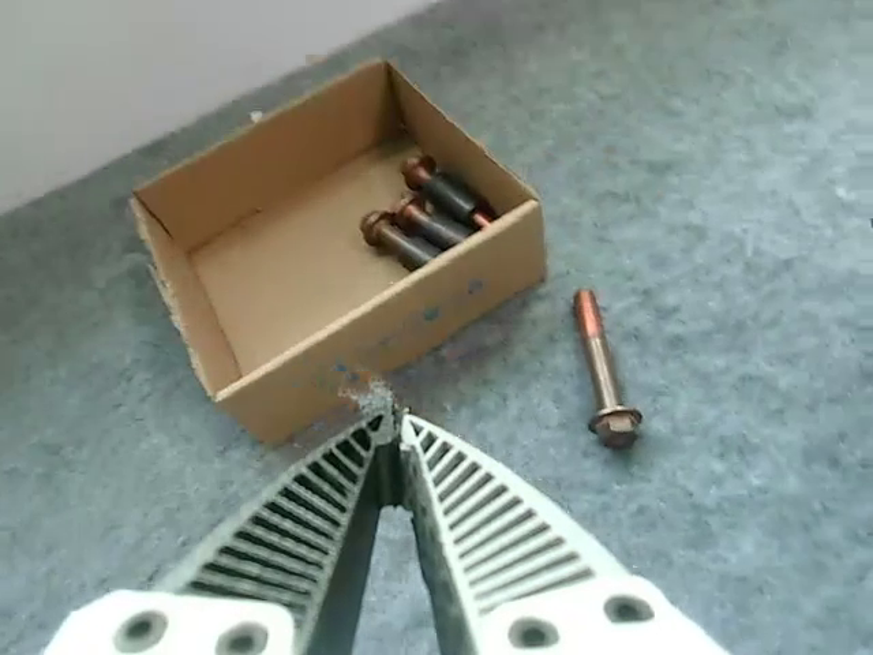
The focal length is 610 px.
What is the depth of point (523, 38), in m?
0.402
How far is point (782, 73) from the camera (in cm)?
33.1
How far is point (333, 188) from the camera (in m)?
0.361
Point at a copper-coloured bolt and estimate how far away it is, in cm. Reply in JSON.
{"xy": [413, 253], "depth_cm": 30.3}
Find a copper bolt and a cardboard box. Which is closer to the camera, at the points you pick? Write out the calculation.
Copper bolt: pixel (614, 422), depth ~ 23.4 cm
Cardboard box: pixel (289, 310), depth ~ 31.8 cm
Compare the depths: 23.4 < 31.8
Answer: copper bolt
